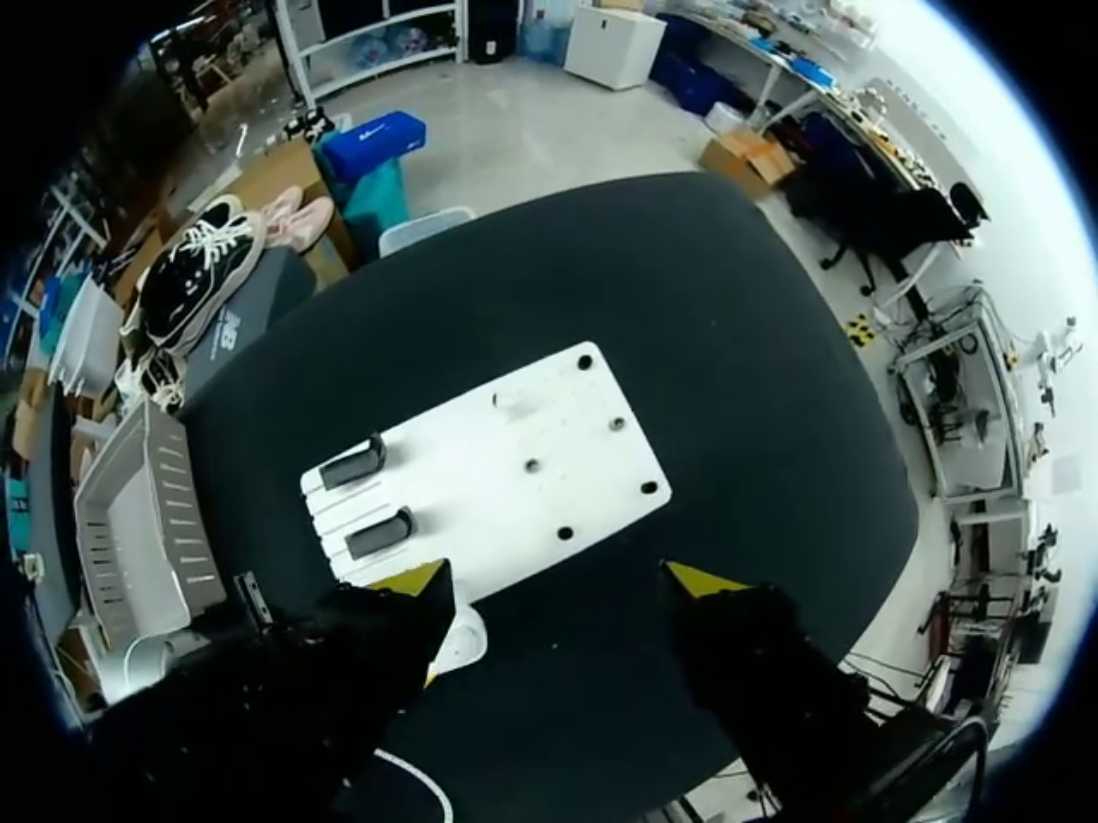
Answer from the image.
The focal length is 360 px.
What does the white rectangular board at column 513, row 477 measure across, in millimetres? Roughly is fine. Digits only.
158

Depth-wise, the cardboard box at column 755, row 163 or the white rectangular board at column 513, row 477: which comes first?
white rectangular board

